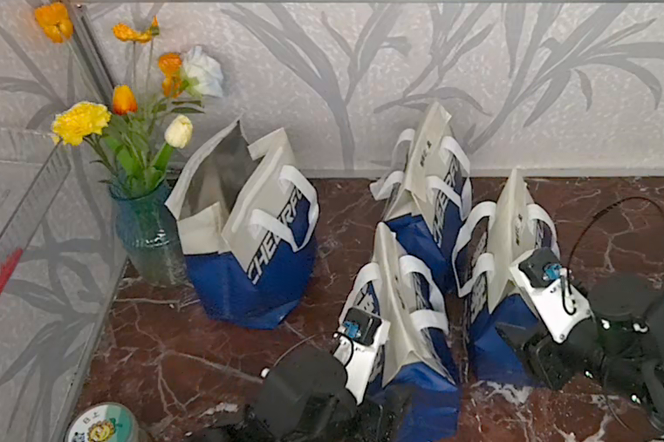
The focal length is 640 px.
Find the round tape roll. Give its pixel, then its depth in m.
(106, 441), 0.815 m
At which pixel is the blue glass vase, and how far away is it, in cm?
(147, 228), 98.9 cm
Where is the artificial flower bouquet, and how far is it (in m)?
(133, 139), 0.932 m
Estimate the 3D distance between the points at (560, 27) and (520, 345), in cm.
61.2
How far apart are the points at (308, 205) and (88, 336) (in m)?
0.454
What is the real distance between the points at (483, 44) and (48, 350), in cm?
83.0
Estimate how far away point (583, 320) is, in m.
0.658
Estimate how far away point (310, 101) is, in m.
1.147
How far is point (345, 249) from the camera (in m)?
1.122
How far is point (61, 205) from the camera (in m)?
1.004
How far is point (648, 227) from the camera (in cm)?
115.9
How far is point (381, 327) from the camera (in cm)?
67.1
